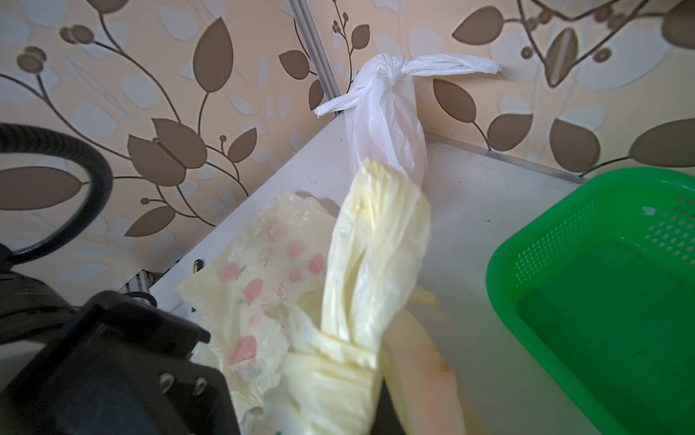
farther of the knotted white bag at (387, 124) and the point at (114, 63): the point at (114, 63)
estimated 3D distance, the knotted white bag at (387, 124) to the point at (145, 123): 21.7 inches
the point at (145, 123) observed depth: 21.5 inches
